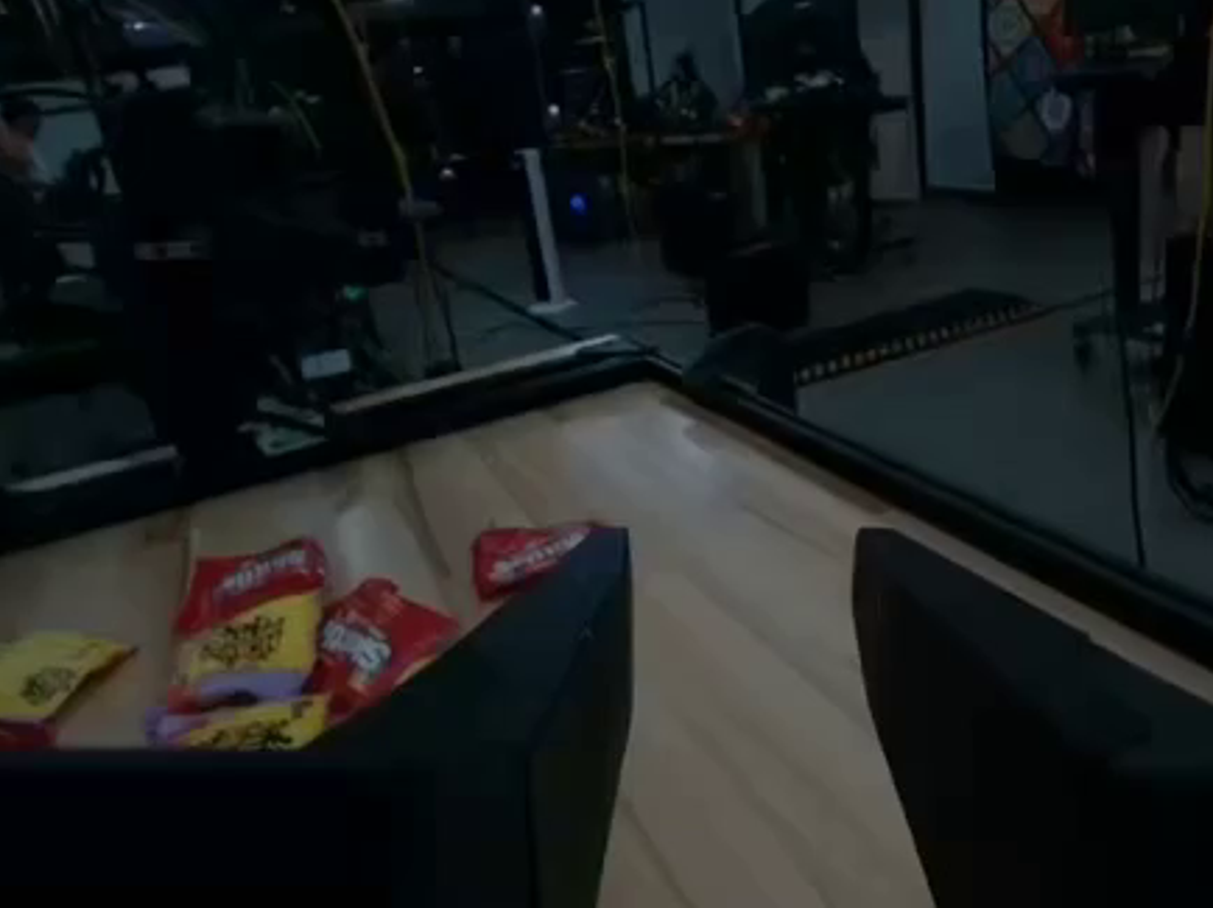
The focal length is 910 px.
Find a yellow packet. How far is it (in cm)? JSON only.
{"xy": [283, 725], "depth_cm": 38.8}
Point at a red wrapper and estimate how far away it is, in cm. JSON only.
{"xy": [384, 632], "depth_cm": 43.8}
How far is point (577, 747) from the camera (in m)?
0.07
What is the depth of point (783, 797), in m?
0.33
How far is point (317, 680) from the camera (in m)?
0.43
